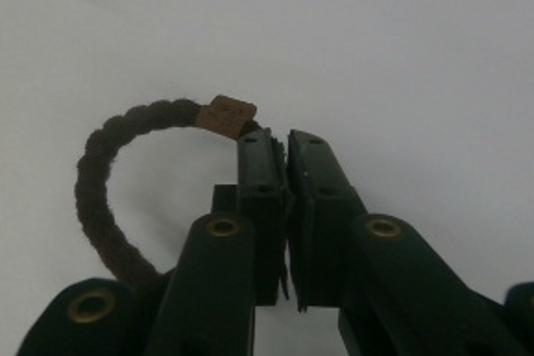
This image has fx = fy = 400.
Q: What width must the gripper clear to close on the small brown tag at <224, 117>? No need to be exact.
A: Roughly 1 centimetre
